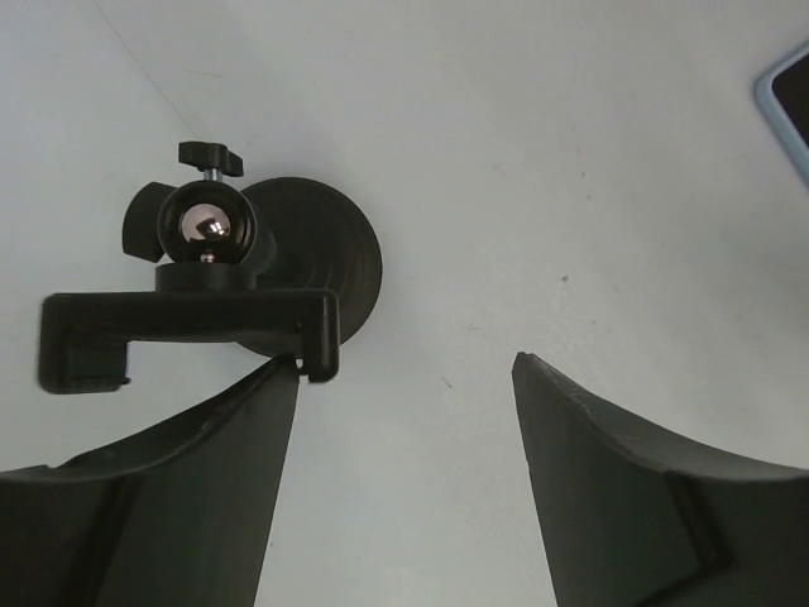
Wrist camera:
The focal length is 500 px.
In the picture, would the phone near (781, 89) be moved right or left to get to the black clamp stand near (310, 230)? left
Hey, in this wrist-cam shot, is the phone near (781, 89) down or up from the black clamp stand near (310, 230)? up
